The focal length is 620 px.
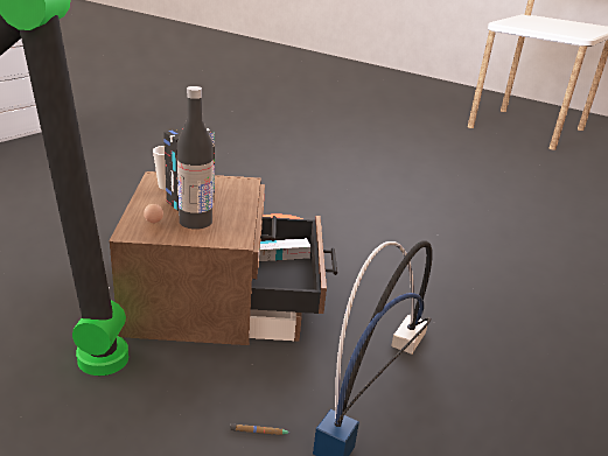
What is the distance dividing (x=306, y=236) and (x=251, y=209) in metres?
0.270

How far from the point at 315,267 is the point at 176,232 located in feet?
1.112

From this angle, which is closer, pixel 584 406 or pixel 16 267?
pixel 584 406

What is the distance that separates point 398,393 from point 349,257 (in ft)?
1.887

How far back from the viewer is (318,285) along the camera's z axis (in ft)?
4.563

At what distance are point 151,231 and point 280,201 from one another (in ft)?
2.742

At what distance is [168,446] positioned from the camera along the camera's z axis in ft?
3.682

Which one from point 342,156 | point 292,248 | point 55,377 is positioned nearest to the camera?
point 55,377

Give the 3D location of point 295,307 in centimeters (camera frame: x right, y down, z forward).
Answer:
(-1.9, 17.8, 138.3)

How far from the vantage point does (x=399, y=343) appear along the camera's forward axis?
143.8 centimetres

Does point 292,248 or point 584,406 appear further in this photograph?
point 292,248

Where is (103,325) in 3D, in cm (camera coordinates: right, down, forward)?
(-41.0, 20.0, 122.7)

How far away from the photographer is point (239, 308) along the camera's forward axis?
1.363m

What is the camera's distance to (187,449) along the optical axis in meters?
1.119

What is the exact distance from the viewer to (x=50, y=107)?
103.1 centimetres

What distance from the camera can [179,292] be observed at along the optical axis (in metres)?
1.341

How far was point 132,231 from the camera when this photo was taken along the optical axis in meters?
1.327
